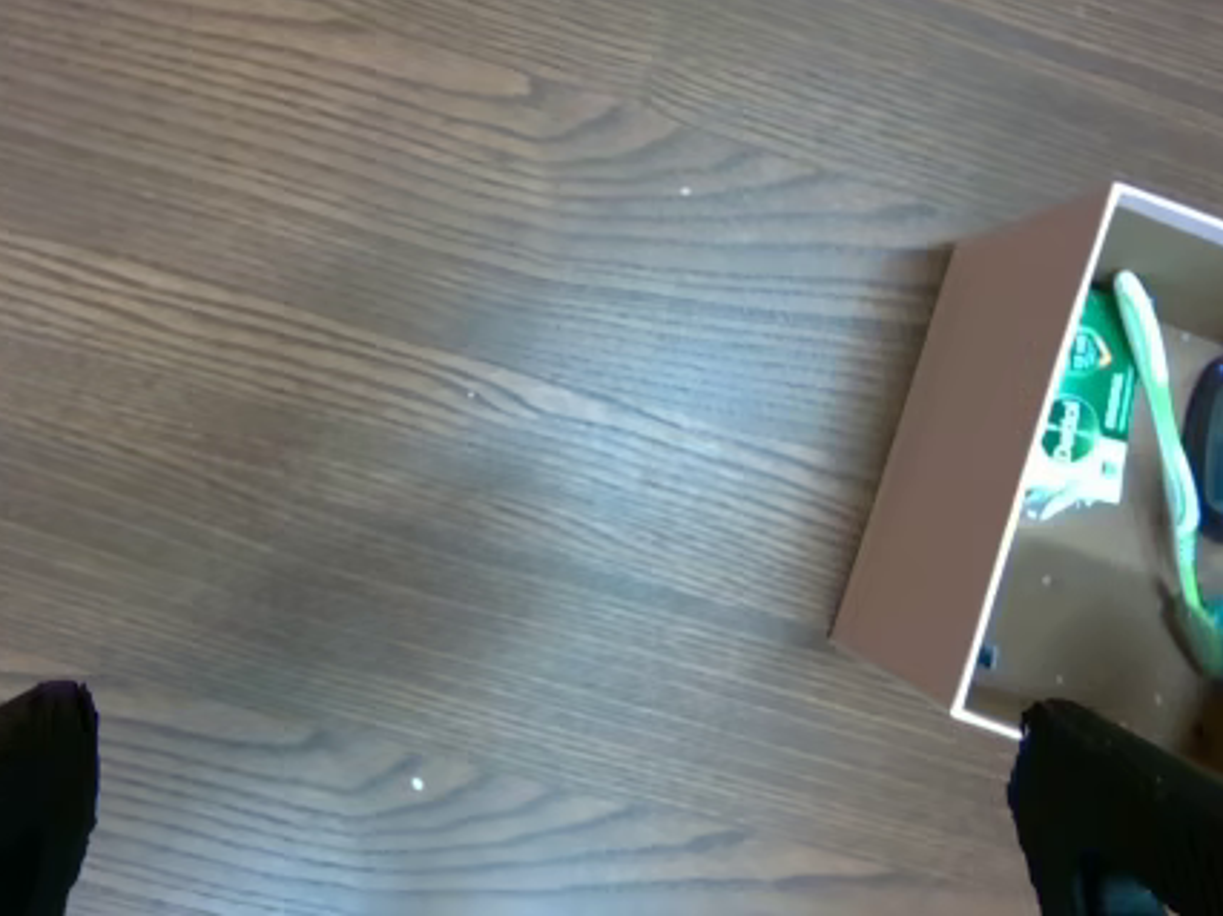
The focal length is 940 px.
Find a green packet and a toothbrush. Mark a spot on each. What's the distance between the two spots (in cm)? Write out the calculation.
Green packet: pixel (1080, 455), depth ≈ 38.2 cm
Toothbrush: pixel (1221, 630), depth ≈ 39.8 cm
Gap across the image ≈ 10.5 cm
Depth gap = 39.8 − 38.2 = 1.6 cm
Total distance = √(gap across the image² + depth gap²) = √(10.5² + 1.6²) = 10.6 cm
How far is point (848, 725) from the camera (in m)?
0.400
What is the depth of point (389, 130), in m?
0.388
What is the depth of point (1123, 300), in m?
0.376
